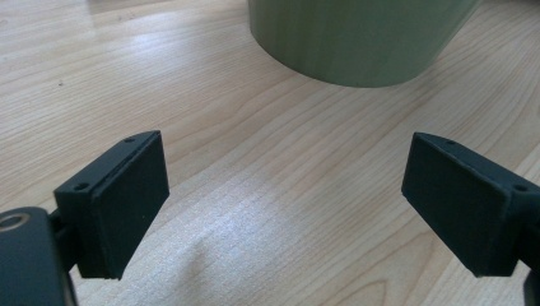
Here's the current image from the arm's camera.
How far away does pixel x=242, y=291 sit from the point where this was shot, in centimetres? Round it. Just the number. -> 12
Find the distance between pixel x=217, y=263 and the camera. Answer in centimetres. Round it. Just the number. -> 13
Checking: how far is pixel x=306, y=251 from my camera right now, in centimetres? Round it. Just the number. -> 13
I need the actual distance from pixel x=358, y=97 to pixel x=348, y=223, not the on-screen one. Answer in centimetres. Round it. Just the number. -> 9
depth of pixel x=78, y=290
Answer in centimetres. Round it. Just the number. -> 12
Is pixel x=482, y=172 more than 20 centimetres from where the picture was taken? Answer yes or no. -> No.
